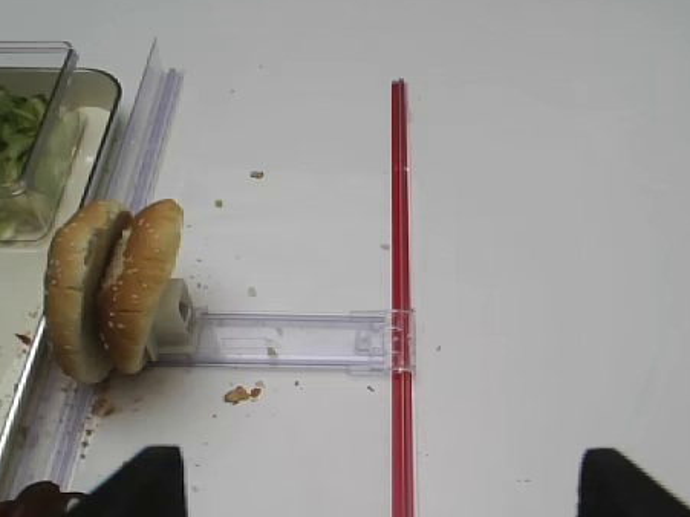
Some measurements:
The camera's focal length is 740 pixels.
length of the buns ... 79 mm
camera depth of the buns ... 336 mm
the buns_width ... 25 mm
